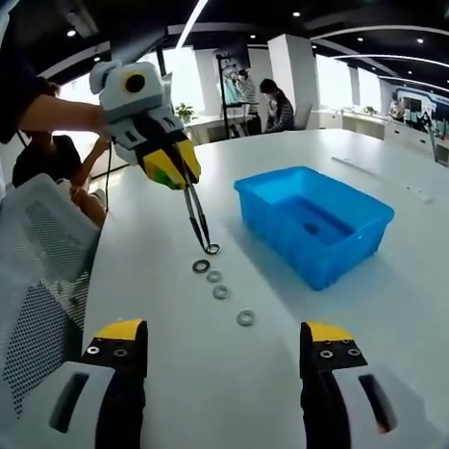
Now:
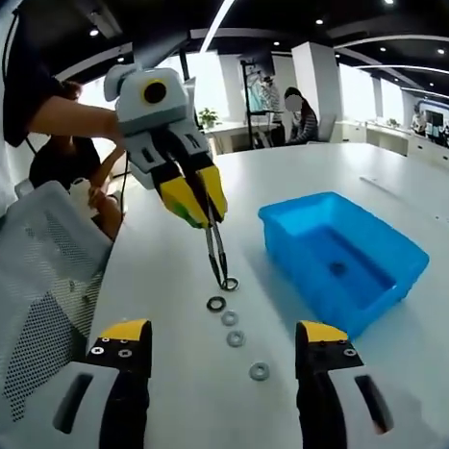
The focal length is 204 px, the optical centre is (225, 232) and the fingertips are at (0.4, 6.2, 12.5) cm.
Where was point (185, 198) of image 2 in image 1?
[164, 165]
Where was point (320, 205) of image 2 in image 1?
[291, 178]
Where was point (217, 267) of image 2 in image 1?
[199, 229]
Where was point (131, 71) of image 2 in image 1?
[113, 67]
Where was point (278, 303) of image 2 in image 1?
[257, 261]
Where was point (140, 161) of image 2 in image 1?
[125, 141]
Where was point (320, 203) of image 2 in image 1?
[291, 176]
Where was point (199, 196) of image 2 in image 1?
[176, 163]
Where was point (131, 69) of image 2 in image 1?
[112, 65]
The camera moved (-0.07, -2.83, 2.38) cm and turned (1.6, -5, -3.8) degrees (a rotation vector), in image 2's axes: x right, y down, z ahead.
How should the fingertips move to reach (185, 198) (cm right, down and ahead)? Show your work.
Match in image 1: (164, 165)
Lens distortion: too large to triangulate
Depth by eye ≈ 15.1 cm
Right of the camera ≈ -3.1 cm
Down from the camera ≈ -2.6 cm
From the fingertips = (right, down, depth) − fingertips = (-3.1, -2.6, 15.1) − (0.4, 6.2, 12.5) = (-3.5, -8.8, 2.6) cm
Between the fingers? no
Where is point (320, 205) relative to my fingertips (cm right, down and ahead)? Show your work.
Match in image 1: (291, 178)
Lens distortion: too large to triangulate
Depth by eye ≈ 25.1 cm
Right of the camera ≈ 12.8 cm
Down from the camera ≈ -3.7 cm
From the fingertips = (right, down, depth) − fingertips = (12.8, -3.7, 25.1) − (0.4, 6.2, 12.5) = (12.4, -9.9, 12.6) cm
Between the fingers? no
